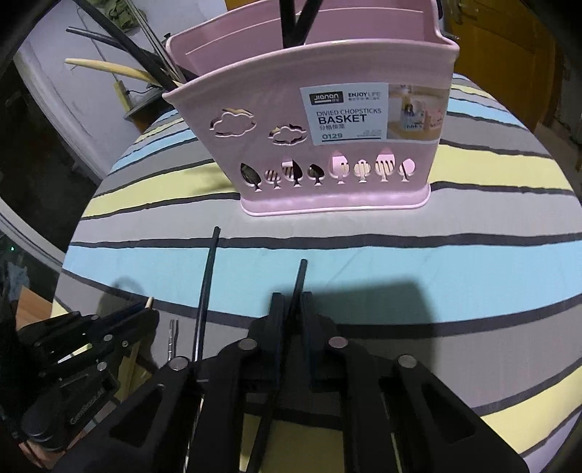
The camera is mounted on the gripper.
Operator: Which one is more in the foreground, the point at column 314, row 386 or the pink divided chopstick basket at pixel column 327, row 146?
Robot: the point at column 314, row 386
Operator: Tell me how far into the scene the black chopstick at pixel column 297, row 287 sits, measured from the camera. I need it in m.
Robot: The camera is 0.124 m from the black chopstick at pixel column 297, row 287.
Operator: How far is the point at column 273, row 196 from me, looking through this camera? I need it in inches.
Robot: 6.0 in, roughly.
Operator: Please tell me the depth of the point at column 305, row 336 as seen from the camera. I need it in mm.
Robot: It's about 87 mm away.
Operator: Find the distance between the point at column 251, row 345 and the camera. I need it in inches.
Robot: Around 3.0 in.
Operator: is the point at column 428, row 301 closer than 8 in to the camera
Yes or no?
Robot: Yes
